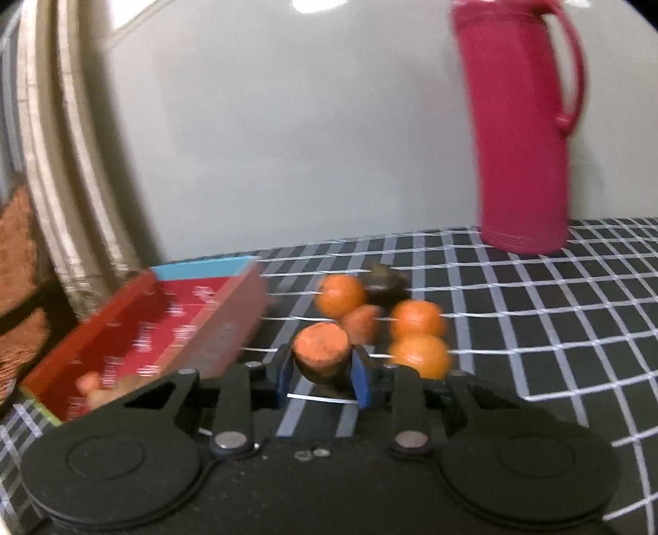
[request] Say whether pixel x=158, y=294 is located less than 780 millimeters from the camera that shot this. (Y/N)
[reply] Y
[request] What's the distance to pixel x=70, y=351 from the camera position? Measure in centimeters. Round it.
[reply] 23 centimeters
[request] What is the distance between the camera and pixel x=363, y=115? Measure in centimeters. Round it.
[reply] 39 centimeters
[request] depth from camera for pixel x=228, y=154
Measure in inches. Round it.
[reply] 19 inches
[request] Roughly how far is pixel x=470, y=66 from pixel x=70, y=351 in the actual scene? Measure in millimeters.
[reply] 521 millimeters
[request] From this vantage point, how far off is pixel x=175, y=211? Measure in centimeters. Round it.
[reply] 56 centimeters
